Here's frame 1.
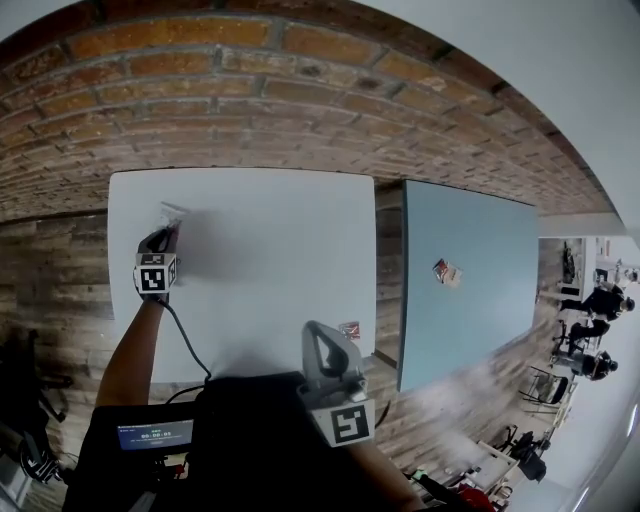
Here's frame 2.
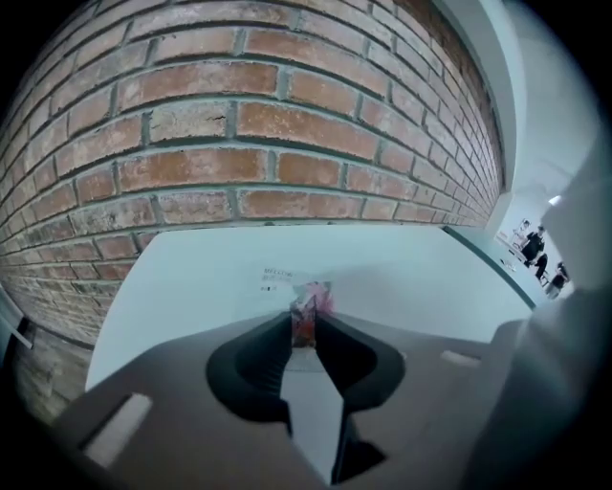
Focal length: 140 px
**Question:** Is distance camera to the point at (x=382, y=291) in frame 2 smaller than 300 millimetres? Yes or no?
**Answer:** yes

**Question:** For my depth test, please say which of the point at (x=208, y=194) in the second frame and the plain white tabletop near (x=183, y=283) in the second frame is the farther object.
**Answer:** the point at (x=208, y=194) in the second frame

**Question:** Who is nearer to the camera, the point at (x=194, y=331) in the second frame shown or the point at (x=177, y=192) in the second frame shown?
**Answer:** the point at (x=194, y=331) in the second frame shown

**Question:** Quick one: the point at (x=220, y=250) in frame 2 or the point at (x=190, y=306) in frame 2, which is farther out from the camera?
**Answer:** the point at (x=220, y=250) in frame 2

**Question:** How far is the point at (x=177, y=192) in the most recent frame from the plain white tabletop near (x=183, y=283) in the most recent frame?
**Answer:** 126 millimetres

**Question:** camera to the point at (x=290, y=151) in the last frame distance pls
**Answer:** 175 millimetres

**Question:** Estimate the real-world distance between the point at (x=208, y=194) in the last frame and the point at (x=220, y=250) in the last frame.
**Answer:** 80 millimetres

